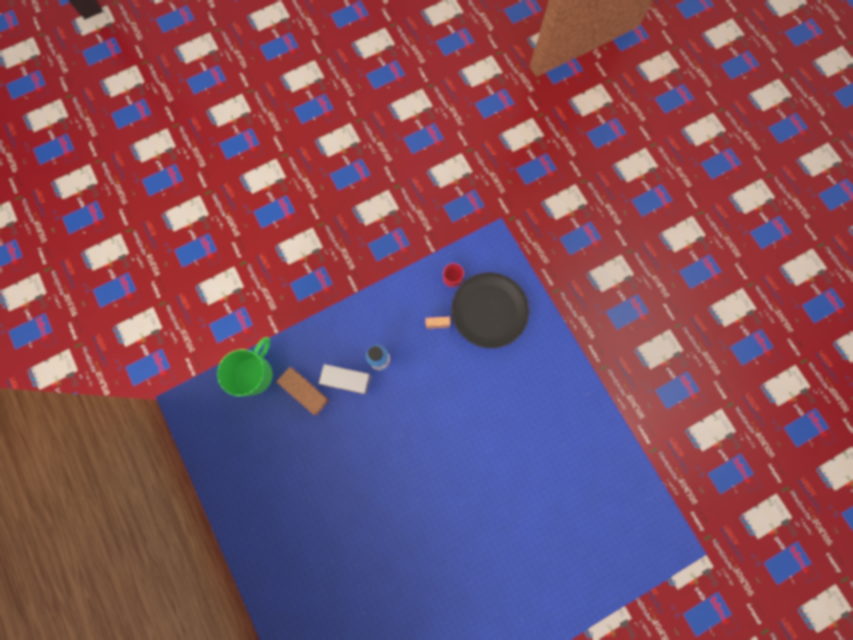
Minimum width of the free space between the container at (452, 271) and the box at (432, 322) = 79 mm
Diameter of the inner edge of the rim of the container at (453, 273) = 43 mm
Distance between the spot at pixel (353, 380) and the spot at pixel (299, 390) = 126 mm
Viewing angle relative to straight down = 11°
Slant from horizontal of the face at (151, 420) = 90°
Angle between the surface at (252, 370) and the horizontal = 0°
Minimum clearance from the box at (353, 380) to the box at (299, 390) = 16 mm
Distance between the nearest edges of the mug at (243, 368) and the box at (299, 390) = 18 mm
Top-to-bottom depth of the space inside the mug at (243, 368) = 76 mm
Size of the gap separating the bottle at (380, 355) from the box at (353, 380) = 18 mm
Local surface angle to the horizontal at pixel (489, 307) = 0°
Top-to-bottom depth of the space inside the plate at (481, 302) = 20 mm
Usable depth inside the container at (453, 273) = 34 mm
